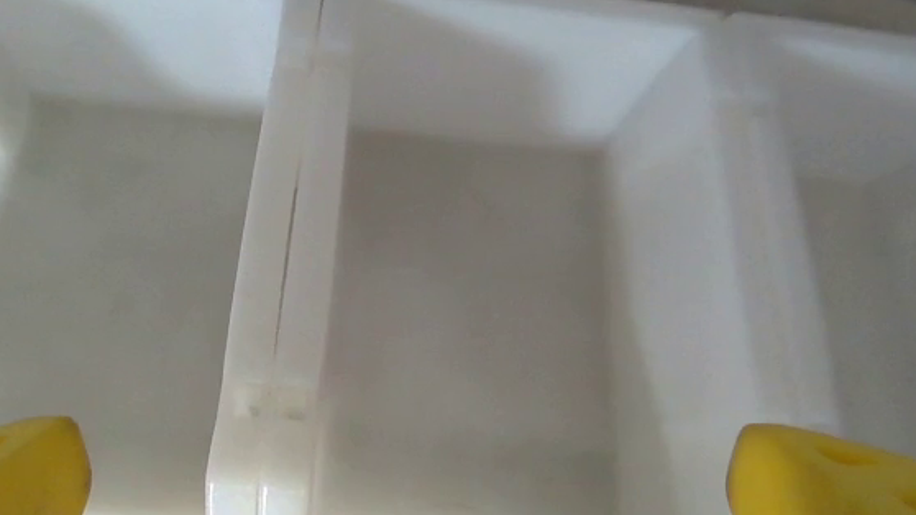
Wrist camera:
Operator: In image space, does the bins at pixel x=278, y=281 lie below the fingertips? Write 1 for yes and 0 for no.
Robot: 0
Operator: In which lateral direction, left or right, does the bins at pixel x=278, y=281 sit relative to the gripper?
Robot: left
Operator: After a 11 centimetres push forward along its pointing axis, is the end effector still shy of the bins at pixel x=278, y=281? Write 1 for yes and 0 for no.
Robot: 0
